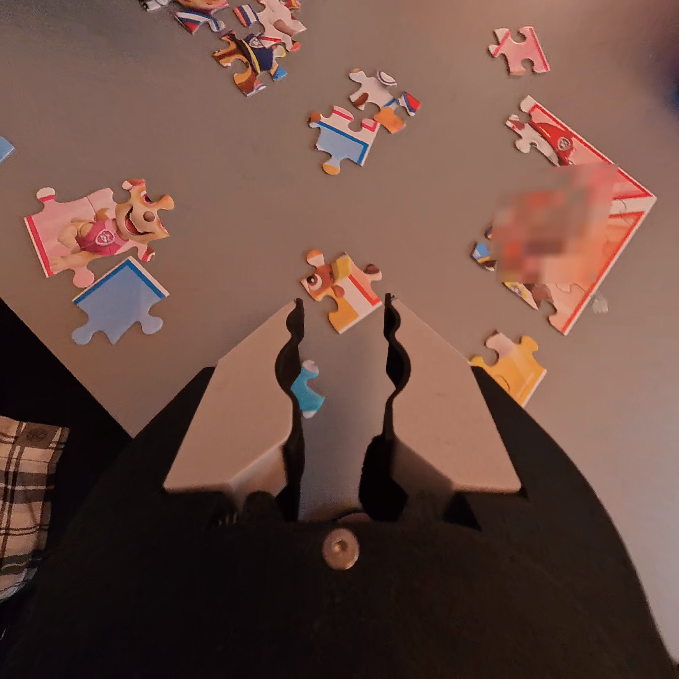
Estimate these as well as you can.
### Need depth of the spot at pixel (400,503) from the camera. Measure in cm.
Roughly 16.9 centimetres.

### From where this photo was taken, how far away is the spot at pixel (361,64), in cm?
21.4 centimetres, roughly.

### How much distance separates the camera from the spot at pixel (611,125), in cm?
Estimated at 22.5 centimetres.

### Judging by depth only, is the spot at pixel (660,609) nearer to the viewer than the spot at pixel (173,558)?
no

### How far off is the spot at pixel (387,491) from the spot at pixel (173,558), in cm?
I get 14.0 centimetres.

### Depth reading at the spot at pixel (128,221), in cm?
The camera is 18.1 centimetres from the spot at pixel (128,221).

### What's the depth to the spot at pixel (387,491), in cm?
It's 17.0 centimetres away.

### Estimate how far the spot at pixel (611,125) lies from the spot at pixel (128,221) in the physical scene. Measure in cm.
Looks like 33.9 centimetres.

